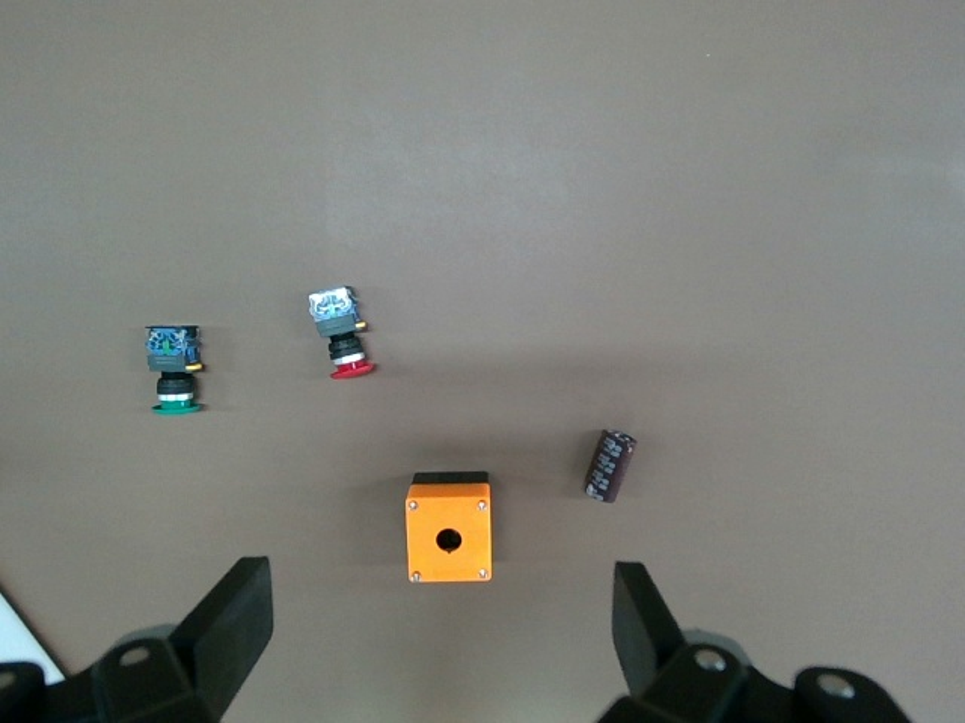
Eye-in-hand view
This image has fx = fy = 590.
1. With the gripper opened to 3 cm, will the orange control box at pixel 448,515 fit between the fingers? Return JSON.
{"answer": false}
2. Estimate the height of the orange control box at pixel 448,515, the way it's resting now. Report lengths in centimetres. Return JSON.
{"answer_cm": 6.2}
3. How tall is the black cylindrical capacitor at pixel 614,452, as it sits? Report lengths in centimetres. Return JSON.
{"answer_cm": 2.9}
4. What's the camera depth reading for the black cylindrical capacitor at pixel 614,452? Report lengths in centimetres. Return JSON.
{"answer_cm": 52.8}
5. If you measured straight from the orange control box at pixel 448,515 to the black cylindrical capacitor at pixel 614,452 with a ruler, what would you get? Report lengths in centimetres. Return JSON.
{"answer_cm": 15.9}
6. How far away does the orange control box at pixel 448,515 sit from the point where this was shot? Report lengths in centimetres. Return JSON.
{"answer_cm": 49.8}
